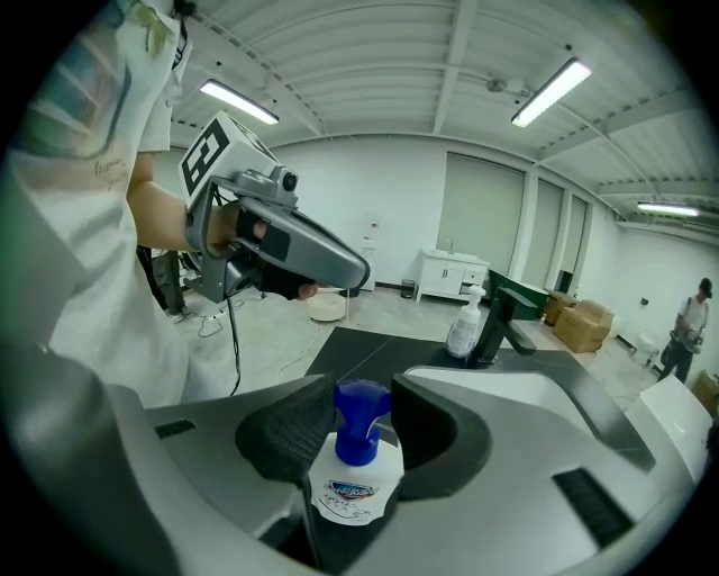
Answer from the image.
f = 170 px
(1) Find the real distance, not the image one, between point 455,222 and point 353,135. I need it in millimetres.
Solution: Somewhere around 2486 millimetres.
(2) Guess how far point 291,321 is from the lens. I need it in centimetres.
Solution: Somewhere near 195.3 centimetres.
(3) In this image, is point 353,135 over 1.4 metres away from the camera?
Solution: yes
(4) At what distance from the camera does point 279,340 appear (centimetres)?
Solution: Its depth is about 160.4 centimetres.
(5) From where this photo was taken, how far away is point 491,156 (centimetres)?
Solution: Roughly 214.8 centimetres from the viewpoint.
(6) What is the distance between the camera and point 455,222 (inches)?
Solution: Looks like 108.6 inches.
